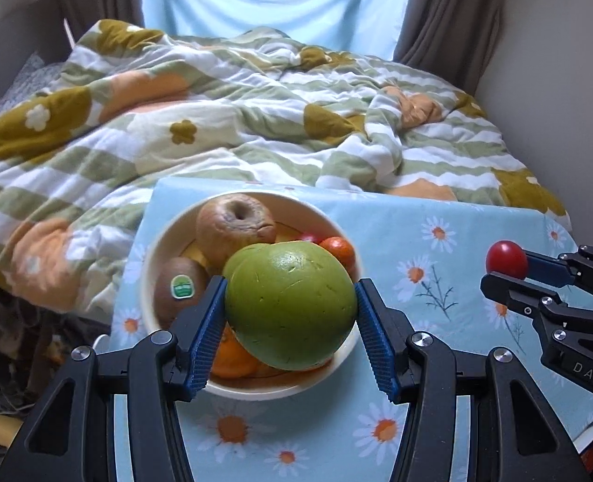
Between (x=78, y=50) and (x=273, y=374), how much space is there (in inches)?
42.15

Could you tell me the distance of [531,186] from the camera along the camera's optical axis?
554mm

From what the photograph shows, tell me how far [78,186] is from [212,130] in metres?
0.347

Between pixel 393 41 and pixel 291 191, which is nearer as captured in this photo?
pixel 291 191

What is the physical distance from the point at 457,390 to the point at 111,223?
55.5cm

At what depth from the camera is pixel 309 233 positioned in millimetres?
293

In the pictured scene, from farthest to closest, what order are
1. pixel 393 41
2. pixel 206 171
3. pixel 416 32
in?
pixel 393 41 → pixel 416 32 → pixel 206 171

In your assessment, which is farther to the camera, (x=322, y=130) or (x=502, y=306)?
(x=322, y=130)

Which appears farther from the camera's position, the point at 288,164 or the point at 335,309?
the point at 288,164

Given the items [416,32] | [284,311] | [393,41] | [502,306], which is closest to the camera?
[284,311]

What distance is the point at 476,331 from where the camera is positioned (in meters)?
0.269

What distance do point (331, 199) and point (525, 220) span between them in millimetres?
351

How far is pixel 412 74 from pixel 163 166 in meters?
1.056

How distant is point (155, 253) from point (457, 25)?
4.958ft

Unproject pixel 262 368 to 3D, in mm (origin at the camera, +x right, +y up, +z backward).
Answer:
(-27, -104, -217)

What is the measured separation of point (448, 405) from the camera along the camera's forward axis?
0.053m

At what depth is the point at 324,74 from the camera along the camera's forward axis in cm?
89.1

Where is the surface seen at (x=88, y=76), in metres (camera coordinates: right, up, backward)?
(-0.658, 0.493, -0.612)

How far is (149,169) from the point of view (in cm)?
57.1

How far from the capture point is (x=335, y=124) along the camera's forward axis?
26.09 inches

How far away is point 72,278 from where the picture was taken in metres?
0.426

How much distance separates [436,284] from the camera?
297 millimetres

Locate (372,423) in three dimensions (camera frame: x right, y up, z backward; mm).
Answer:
(67, -165, -214)
